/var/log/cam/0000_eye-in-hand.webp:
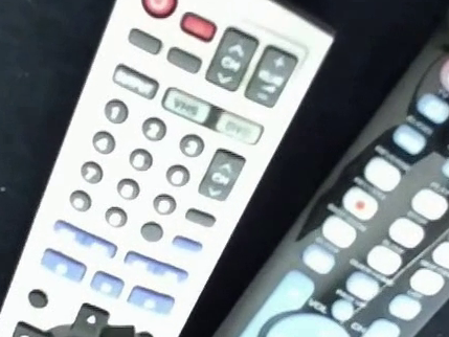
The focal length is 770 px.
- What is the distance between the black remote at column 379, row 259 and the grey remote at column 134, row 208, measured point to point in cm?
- 6.6 centimetres
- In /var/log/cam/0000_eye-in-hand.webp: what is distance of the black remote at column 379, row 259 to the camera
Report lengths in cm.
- 20.1 centimetres
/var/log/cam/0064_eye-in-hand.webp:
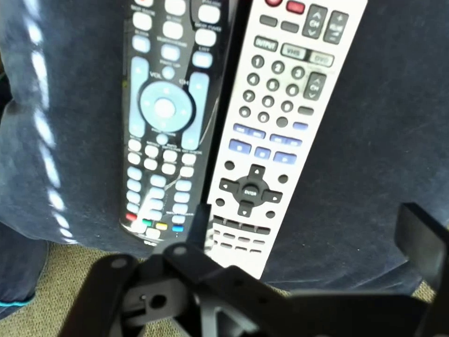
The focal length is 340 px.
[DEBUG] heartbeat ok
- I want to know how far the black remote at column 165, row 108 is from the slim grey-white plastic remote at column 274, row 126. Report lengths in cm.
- 5.9 centimetres
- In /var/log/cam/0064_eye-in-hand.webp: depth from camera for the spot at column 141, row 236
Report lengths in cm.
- 21.8 centimetres
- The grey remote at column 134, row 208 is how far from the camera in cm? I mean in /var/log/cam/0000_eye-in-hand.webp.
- 20.5 centimetres
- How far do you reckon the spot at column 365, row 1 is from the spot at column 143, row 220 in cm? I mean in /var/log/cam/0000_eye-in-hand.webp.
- 8.1 centimetres
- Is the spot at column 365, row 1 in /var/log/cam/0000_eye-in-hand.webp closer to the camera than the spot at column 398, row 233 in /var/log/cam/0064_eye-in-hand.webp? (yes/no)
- no
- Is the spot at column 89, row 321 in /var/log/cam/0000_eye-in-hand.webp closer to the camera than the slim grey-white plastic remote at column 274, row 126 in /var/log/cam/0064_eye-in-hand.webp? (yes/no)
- no
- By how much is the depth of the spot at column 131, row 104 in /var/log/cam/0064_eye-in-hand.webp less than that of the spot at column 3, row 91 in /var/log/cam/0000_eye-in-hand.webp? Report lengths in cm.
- 3.2 centimetres
